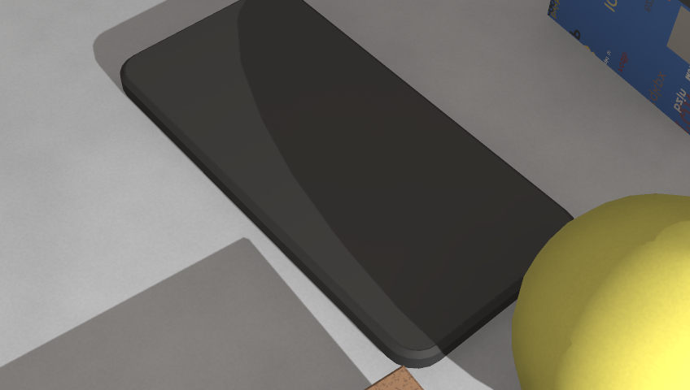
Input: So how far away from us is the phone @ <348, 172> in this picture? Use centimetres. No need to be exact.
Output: 29 cm.
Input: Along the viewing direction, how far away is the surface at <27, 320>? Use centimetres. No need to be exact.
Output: 26 cm.
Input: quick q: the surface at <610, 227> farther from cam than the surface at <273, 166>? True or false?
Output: False.
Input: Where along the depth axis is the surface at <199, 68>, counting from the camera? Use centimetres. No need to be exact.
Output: 31 cm.
